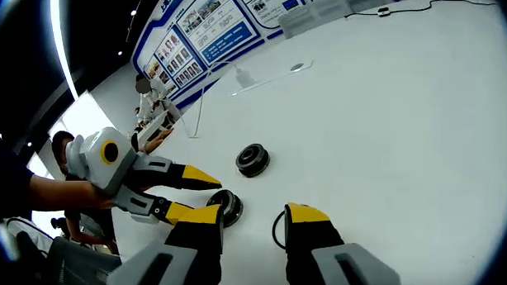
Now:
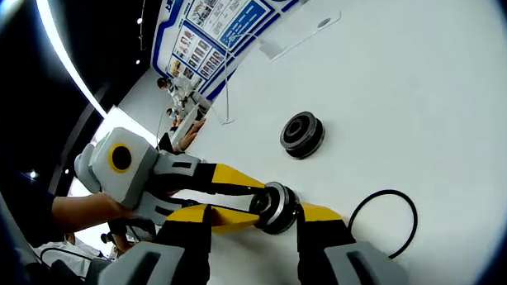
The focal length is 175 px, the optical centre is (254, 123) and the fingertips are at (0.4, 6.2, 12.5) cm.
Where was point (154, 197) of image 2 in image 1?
[130, 190]
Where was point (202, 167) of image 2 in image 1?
[174, 166]
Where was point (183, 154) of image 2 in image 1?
[155, 156]
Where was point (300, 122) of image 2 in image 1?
[252, 151]
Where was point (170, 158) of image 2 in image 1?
[146, 158]
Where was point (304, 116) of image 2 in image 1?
[256, 146]
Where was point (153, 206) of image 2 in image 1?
[128, 197]
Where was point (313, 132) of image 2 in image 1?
[260, 159]
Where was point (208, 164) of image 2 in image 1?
[179, 165]
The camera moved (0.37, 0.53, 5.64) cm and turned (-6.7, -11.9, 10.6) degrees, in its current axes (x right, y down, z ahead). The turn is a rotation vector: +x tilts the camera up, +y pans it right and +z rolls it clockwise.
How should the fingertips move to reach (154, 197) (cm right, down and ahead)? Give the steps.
In image 1: (130, 190)
Lens distortion: too large to triangulate
Depth ≈ 13.9 cm
Right of the camera ≈ -9.7 cm
Down from the camera ≈ 7.1 cm
From the fingertips = (right, down, depth) - fingertips = (-9.7, 7.1, 13.9) - (0.4, 6.2, 12.5) = (-10.1, 0.9, 1.4) cm
Between the fingers? no
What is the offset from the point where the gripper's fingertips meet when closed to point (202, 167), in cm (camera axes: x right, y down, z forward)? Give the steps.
In image 1: (174, 166)
Lens distortion: too large to triangulate
Depth ≈ 15.6 cm
Right of the camera ≈ -4.9 cm
Down from the camera ≈ 4.1 cm
From the fingertips = (right, down, depth) - fingertips = (-4.9, 4.1, 15.6) - (0.4, 6.2, 12.5) = (-5.3, -2.1, 3.1) cm
Between the fingers? no
